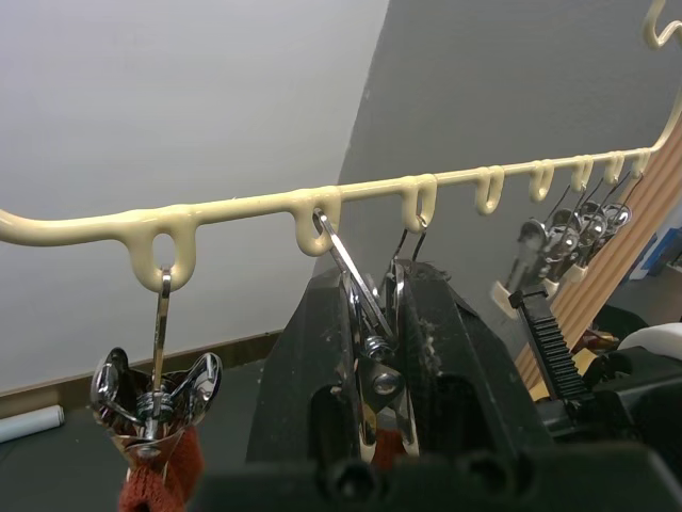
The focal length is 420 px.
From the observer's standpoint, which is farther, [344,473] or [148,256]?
[148,256]

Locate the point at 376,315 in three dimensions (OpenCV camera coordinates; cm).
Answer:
(0.6, 1.4, 9.1)

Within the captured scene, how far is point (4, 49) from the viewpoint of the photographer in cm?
56.4

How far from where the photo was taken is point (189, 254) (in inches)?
3.98

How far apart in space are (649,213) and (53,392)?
1.070 m

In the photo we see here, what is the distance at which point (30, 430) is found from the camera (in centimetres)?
82.4

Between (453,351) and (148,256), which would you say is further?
(148,256)

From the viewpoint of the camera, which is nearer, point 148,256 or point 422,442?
point 422,442

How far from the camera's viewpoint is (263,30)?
742 millimetres

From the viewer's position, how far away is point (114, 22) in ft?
2.022

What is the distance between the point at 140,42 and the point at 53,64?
0.126m

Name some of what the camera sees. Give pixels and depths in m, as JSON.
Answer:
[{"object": "metal clip", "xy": [372, 352], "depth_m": 0.089}]

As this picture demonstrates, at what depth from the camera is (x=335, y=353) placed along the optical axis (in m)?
0.070

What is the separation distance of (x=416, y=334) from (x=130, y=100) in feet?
2.478

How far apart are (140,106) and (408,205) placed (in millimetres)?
693

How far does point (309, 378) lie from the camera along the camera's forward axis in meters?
0.066

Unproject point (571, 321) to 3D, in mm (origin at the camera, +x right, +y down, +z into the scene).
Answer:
(258, 80, 483)

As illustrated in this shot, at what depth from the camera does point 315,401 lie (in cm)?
6.3
